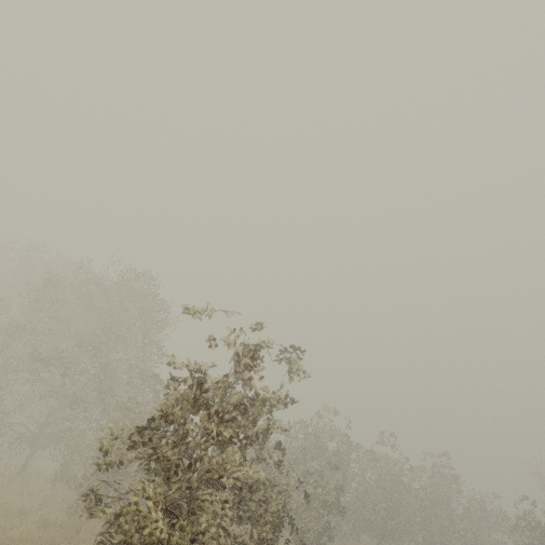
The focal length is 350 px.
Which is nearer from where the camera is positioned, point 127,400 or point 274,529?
point 274,529

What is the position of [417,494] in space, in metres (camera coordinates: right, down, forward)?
(10.72, 16.58, 24.88)

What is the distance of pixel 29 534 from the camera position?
9.93m

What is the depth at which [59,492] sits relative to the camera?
1676cm

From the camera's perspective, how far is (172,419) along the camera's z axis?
15.8 feet

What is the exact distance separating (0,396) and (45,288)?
6.56 m

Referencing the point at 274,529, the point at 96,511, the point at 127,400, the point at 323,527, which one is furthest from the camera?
the point at 127,400

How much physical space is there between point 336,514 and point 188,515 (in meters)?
12.6

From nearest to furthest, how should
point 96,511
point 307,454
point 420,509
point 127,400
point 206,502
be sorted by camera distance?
point 206,502, point 96,511, point 127,400, point 307,454, point 420,509

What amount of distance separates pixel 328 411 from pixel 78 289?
16475 millimetres

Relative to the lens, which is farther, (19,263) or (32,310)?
(19,263)

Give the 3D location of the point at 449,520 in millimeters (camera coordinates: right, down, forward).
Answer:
(12232, 17243, 23096)

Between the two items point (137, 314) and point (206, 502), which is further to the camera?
point (137, 314)

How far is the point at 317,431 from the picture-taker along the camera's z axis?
2130 centimetres

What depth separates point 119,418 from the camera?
16032 millimetres

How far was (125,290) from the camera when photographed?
20.1m

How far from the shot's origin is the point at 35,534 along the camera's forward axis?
31.6 ft

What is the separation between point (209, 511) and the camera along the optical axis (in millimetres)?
5109

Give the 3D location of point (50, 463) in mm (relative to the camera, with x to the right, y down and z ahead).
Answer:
(-15613, 13548, 24151)

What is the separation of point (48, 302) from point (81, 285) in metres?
1.93

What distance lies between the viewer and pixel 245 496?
733 cm

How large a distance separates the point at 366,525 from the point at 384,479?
2.84 meters

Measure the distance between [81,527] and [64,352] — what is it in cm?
692
